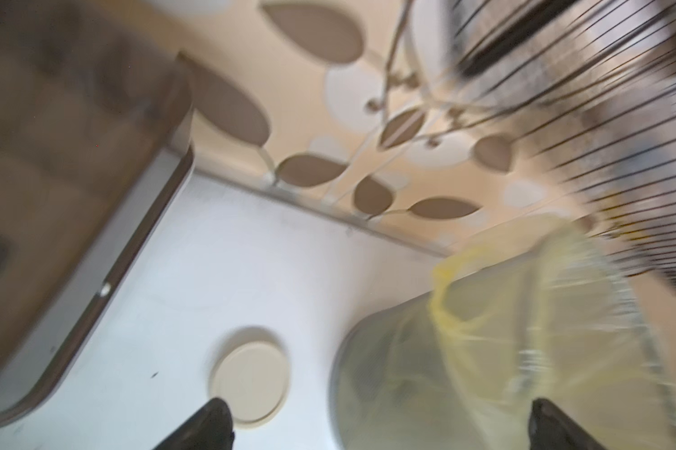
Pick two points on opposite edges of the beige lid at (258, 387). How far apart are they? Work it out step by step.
Real size ≈ 8.0 cm
Endpoints: (230, 352), (277, 411)
Size in pixels = √((277 - 230)² + (411 - 352)²) = 75 px
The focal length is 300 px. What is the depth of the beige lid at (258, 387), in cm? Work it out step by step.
Depth = focal length · real size / size in pixels = 300 · 8.0 / 75 = 32.0 cm
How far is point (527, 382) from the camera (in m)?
0.159
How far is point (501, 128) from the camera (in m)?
0.339
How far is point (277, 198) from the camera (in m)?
0.415
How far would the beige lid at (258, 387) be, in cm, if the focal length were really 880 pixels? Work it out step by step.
Depth = focal length · real size / size in pixels = 880 · 8.0 / 75 = 93.9 cm
